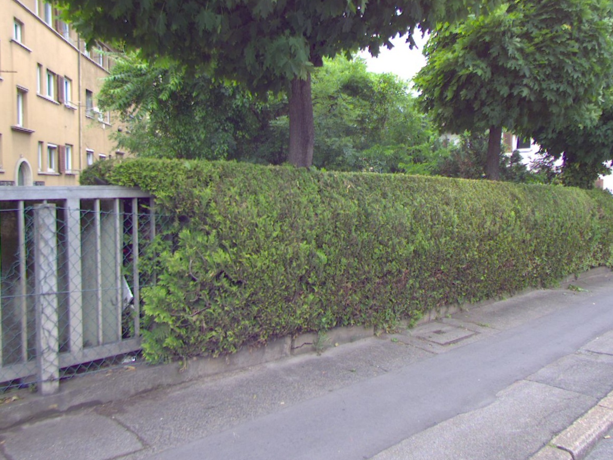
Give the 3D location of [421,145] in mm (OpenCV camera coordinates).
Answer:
(2671, -1901, 12362)

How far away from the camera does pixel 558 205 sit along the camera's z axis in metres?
8.37

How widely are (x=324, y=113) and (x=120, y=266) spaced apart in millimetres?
10177

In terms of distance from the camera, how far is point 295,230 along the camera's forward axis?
14.1ft

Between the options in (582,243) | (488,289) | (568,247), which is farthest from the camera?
(582,243)

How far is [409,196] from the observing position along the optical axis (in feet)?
18.3

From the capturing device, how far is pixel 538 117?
762cm

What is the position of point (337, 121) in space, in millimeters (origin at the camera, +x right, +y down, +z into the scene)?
(685, -2326, 11577)

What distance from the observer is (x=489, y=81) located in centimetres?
710

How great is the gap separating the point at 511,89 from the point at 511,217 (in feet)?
5.56

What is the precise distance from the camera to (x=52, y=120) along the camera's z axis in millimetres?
20981

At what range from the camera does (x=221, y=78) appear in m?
5.12

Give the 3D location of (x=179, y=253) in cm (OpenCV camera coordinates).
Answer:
(-90, 16, 363)

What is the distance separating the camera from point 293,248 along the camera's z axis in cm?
426

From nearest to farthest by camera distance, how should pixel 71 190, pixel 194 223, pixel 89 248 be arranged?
pixel 71 190, pixel 89 248, pixel 194 223

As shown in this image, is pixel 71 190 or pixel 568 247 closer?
pixel 71 190

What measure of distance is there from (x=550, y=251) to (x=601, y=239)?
101 inches

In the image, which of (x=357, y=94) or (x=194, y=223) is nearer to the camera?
(x=194, y=223)

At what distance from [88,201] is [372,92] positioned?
10204 millimetres

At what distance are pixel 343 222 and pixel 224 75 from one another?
1857 mm

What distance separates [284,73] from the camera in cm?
384

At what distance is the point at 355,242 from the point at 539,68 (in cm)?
395

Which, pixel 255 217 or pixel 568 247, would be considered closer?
pixel 255 217
